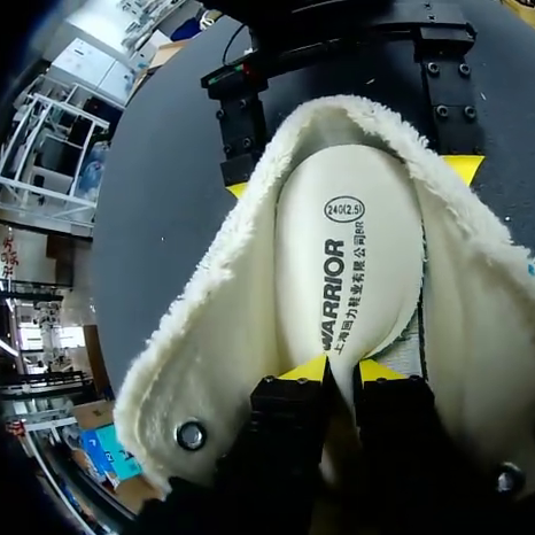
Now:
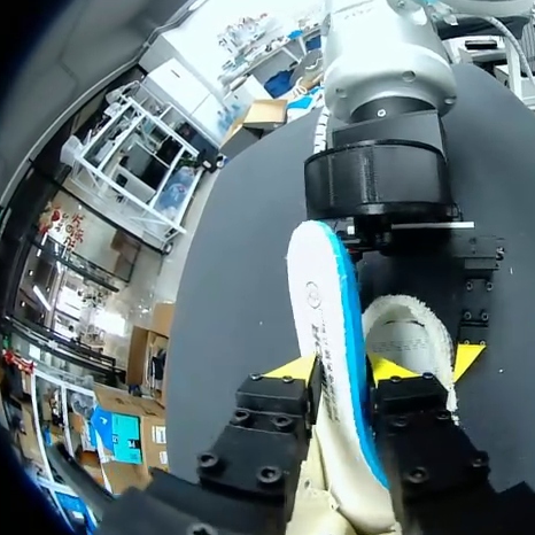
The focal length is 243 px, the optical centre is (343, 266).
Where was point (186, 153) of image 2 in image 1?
[97, 128]
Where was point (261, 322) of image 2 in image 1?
[162, 241]
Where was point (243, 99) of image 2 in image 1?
[150, 54]
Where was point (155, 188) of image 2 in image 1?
[72, 175]
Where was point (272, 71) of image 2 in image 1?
[179, 22]
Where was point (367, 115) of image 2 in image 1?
out of view
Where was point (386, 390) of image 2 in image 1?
on the gripper
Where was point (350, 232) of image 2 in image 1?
[248, 53]
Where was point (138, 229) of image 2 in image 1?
[65, 224]
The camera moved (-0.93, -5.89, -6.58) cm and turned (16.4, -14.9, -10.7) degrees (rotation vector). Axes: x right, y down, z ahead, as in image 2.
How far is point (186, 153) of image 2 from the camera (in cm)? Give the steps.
Same point in image 1: (97, 128)
Lens distortion: too large to triangulate
Depth by eye ≈ 263.9 cm
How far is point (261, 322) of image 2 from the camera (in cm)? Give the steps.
Same point in image 1: (162, 241)
Lens distortion: too large to triangulate
Depth by eye ≈ 27.3 cm
